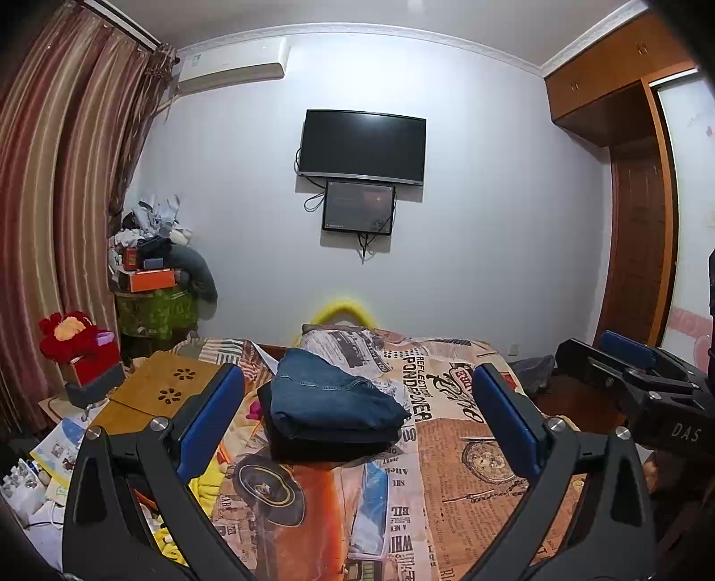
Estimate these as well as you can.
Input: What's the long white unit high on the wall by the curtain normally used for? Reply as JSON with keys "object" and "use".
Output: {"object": "air conditioner", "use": "cooling or heating the room"}
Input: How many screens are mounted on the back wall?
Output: There are two screens on the wall.
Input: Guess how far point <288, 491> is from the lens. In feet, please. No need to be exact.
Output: 1 foot
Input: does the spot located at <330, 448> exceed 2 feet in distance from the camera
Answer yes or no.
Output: no
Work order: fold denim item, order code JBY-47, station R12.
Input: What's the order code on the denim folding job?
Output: The order code is JBY-47.
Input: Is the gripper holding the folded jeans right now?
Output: No, they're lying on the bed.
